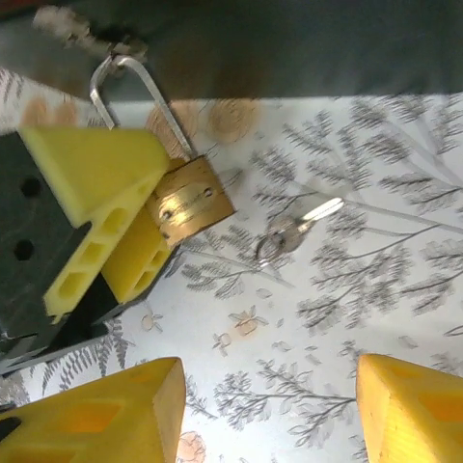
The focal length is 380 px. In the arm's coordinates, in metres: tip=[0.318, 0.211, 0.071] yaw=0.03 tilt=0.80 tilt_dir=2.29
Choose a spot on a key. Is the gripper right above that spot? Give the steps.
Key: pixel (285, 235)
Spot straight below the gripper: (354, 343)
Gap right in the image ≈ -0.027 m
Gap up in the image ≈ 0.043 m
Image right, in the arm's axes = (cos(yaw), sin(yaw)) = (cos(0.03), sin(0.03)) = (1.000, 0.030)
Image up, in the arm's axes = (-sin(yaw), cos(yaw)) = (-0.030, 1.000)
Move = gap right × image right + gap up × image up = -0.027 × (1.000, 0.030) + 0.043 × (-0.030, 1.000) = (-0.028, 0.042) m
Goal = tip + move = (0.318, 0.211) + (-0.028, 0.042) = (0.290, 0.253) m
Distance to move = √((-0.028)² + 0.042²) = 0.050 m
Lined up (within 0.02 m)? 0.050 ≥ 0.02, so no
